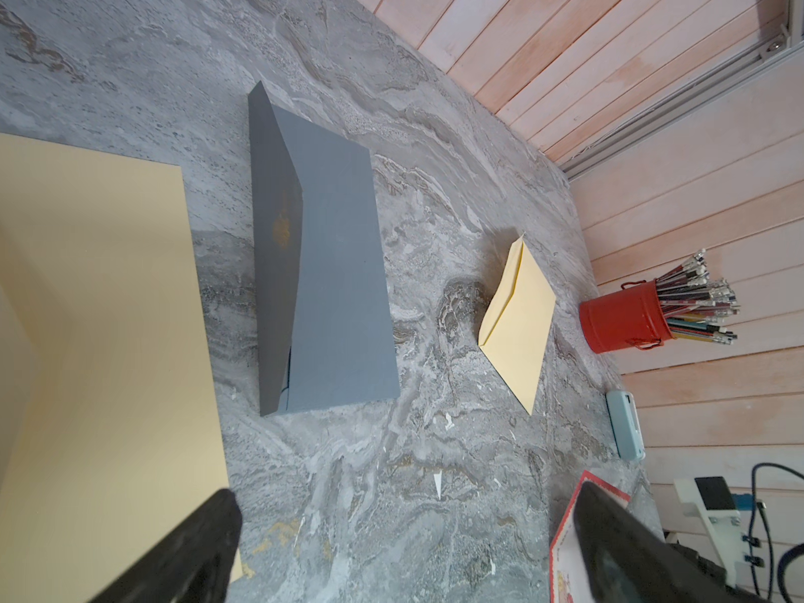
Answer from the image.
the on-screen vertical direction for getting the grey envelope to the paper @ 76,218 is up
The side of the image the grey envelope must move toward to reach the paper @ 76,218 is the left.
